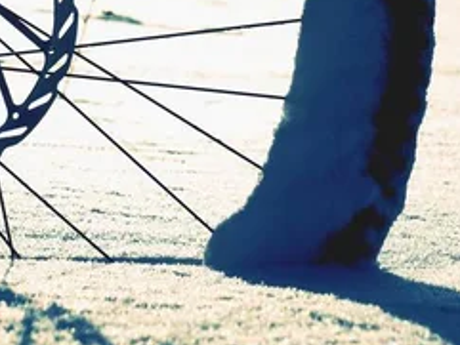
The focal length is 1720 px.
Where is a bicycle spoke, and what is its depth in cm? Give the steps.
Location: (161, 84)
Edge pixels: (2, 67), (285, 98)
Apparent size = sqrt((285 - 2)^2 + (98 - 67)^2) = 285 px
Physical size: about 15.8 cm
Depth = focal length * physical size / apparent size = 1720 * 15.8 / 285 = 95.4 cm
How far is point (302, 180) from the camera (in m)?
0.871
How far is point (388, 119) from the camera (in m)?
0.873
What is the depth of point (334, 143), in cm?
87.3
